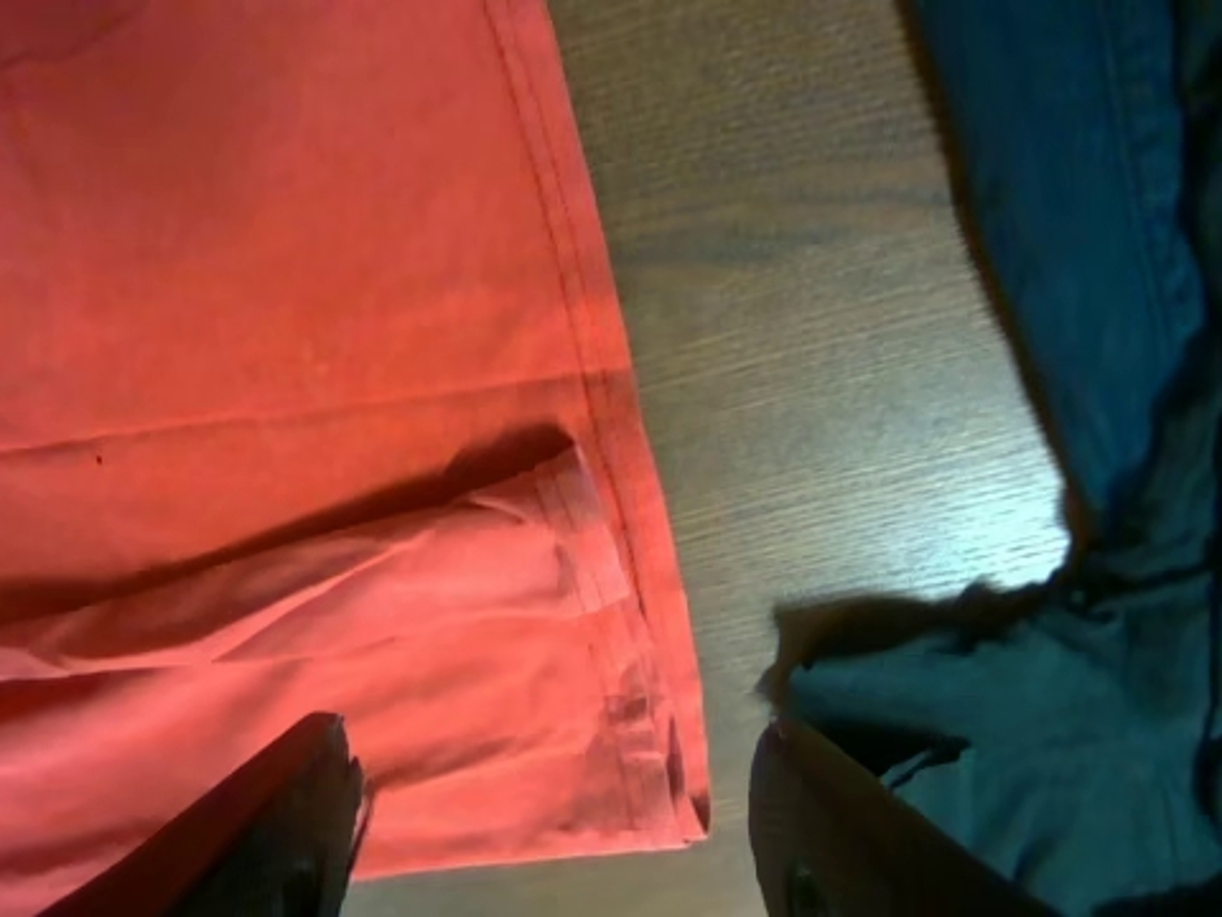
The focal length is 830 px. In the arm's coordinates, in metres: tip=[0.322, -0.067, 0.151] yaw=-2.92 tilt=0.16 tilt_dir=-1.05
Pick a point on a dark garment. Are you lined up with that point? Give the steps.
Dark garment: pixel (1144, 765)
Where the gripper would land: (579, 430)
Offset right in the picture: about 0.183 m
Offset up in the picture: about -0.106 m
Picture right, in the arm's axes = (cos(yaw), sin(yaw)) = (cos(-2.92), sin(-2.92)) = (-0.976, -0.220)
Picture up, in the arm's axes = (-sin(yaw), cos(yaw)) = (0.220, -0.976)
Move = offset right * picture right + offset up * picture up = 0.183 * (-0.976, -0.220) + (-0.106) * (0.220, -0.976) = (-0.202, 0.063) m
Goal = tip + move = (0.322, -0.067) + (-0.202, 0.063) = (0.120, -0.004) m
Distance to move = sqrt((-0.202)^2 + 0.063^2) = 0.212 m
Lined up (within 0.02 m)? 0.212 >= 0.02, so no
